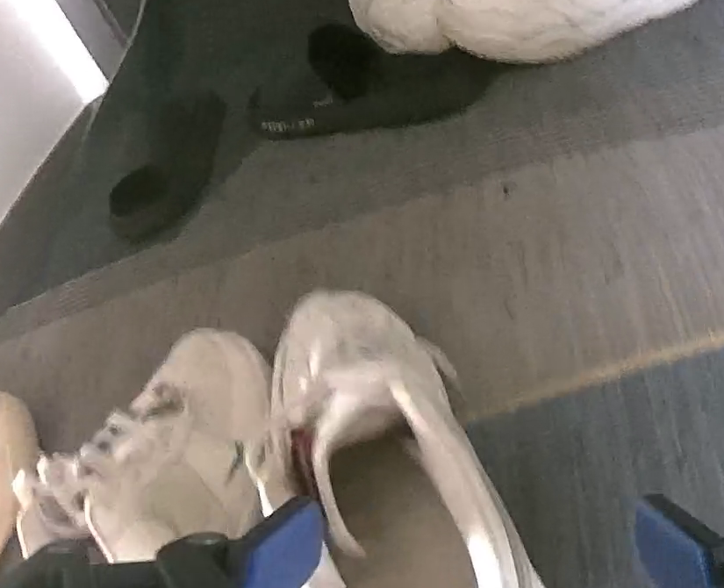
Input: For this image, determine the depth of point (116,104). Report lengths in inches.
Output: 37.9 inches.
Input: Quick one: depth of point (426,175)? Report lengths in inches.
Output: 21.3 inches.
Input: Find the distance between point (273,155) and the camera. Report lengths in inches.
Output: 26.8 inches.
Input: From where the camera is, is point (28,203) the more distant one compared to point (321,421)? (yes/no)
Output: Yes.
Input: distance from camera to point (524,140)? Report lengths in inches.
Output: 20.3 inches.
